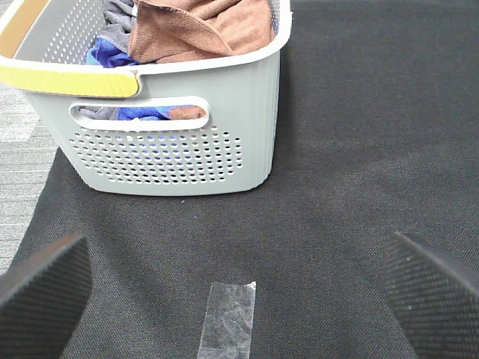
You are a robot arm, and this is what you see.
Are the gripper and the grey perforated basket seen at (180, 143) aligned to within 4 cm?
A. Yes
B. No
B. No
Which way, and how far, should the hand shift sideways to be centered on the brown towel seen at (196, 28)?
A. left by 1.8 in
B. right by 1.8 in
A. left by 1.8 in
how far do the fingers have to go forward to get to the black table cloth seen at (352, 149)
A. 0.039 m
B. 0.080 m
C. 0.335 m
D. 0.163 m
C. 0.335 m
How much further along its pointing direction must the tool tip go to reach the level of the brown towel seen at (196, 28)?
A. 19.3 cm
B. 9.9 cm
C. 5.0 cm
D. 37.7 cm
D. 37.7 cm
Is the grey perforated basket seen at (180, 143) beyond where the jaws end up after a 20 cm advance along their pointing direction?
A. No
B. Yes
B. Yes
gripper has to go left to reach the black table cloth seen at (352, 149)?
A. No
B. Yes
A. No
